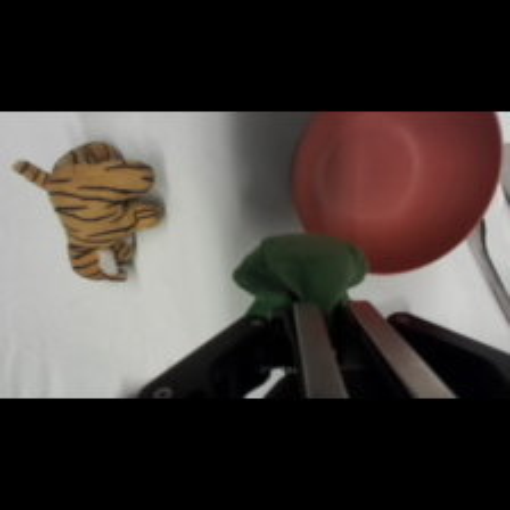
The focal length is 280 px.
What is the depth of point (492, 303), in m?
0.334
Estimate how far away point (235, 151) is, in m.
0.286
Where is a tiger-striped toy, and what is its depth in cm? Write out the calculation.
Position in the image: (92, 190)
Edge pixels: (64, 225), (152, 173)
Apparent size = √((152 - 64)² + (225 - 173)²) = 102 px
Actual size ≈ 9.0 cm
Distance from the camera = focal length × actual size / apparent size = 280 × 9.0 / 102 = 24.7 cm
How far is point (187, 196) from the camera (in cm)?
29.8
